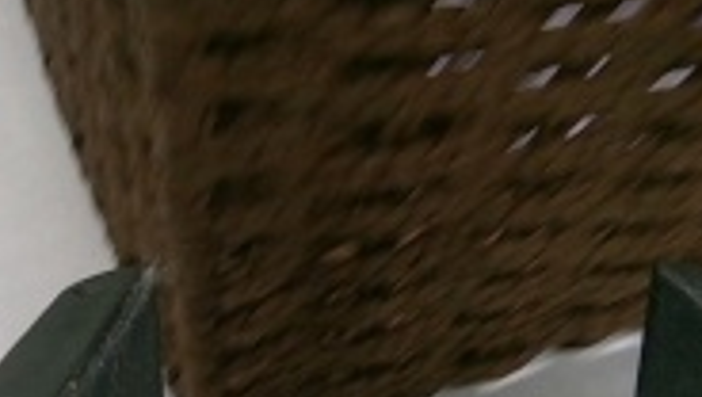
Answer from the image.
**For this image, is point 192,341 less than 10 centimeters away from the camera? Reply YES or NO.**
NO

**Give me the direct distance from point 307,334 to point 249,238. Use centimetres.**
Approx. 2.9 centimeters

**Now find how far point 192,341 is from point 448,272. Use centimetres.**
Approx. 4.8 centimeters

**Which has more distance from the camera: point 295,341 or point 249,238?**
Point 295,341

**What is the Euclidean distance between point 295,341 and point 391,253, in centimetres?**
Approx. 2.4 centimeters

